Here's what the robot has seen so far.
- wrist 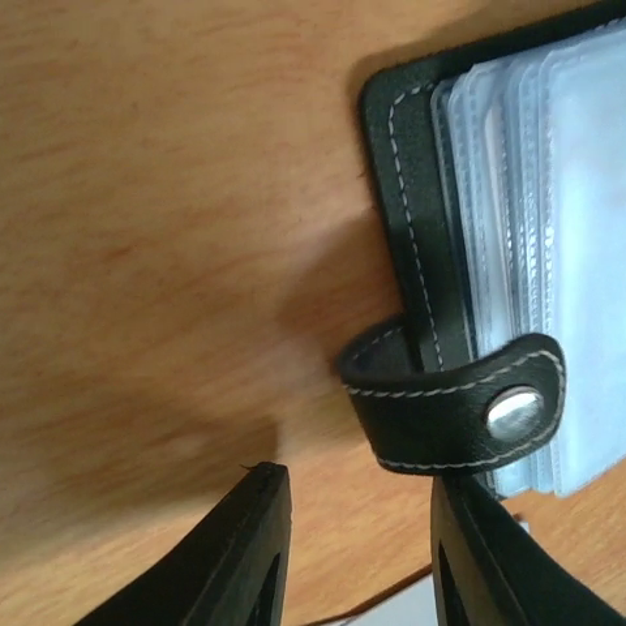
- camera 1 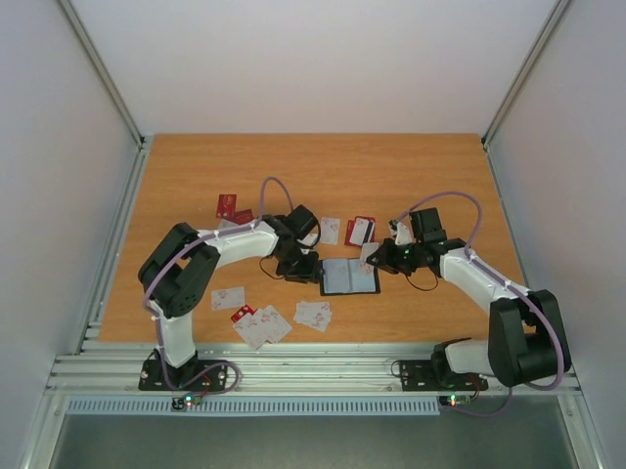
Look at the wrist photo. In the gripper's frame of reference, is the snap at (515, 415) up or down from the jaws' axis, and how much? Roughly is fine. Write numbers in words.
twenty-five millimetres up
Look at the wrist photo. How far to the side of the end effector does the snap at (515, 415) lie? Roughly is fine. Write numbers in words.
twenty-three millimetres to the right
